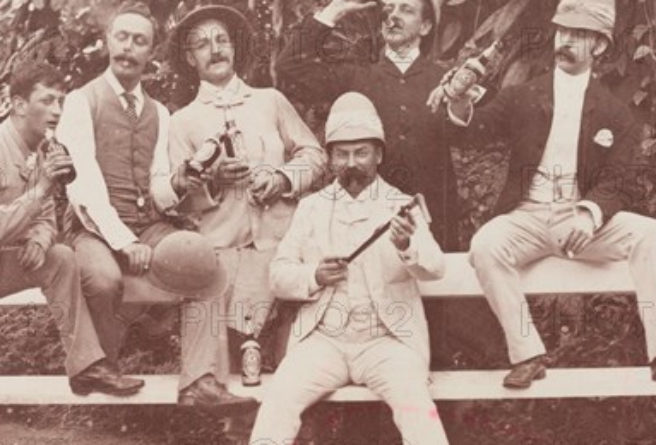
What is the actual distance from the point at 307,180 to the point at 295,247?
0.92ft

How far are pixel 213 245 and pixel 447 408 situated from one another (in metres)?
0.98

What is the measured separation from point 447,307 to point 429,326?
99 mm

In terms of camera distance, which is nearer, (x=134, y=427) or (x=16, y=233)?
(x=16, y=233)

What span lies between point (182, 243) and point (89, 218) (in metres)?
0.34

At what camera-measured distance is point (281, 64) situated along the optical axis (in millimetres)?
3792

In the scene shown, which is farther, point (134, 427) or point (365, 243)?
point (134, 427)

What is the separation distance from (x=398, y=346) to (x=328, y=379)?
24cm

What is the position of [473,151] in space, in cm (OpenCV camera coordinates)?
(52, -25, 379)

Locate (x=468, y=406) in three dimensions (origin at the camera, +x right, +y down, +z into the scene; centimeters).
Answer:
(50, 65, 373)

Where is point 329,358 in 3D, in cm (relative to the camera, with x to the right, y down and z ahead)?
(1, 43, 336)

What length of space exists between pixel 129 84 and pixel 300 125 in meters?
0.60

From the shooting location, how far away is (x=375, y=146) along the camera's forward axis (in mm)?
3449

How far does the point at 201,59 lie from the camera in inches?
146

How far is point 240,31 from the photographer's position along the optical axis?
12.3ft

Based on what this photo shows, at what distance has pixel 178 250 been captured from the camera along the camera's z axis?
11.3 feet

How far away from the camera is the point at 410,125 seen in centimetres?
363

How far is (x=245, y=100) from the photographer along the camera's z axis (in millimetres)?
3691

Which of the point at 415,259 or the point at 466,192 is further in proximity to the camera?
the point at 466,192

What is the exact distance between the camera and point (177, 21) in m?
3.80

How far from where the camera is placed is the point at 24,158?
3503 millimetres
